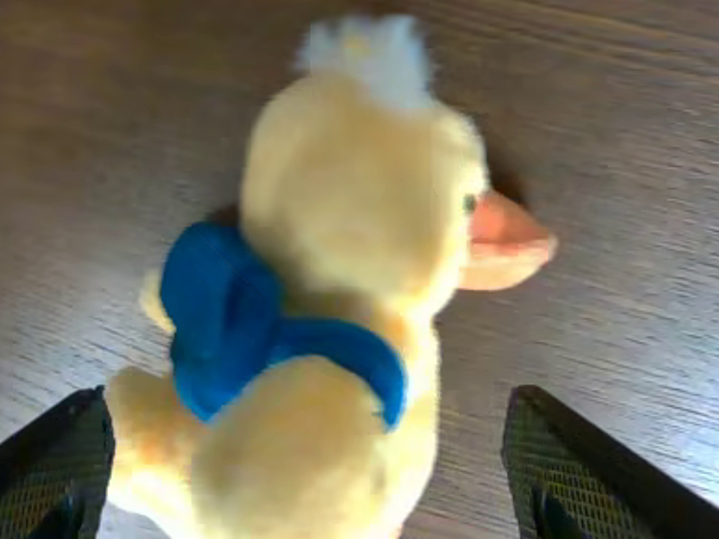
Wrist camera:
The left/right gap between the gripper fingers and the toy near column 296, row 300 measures 0.2 cm to the left.
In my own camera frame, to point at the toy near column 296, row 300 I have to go up.
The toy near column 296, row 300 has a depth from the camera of 10.6 cm.
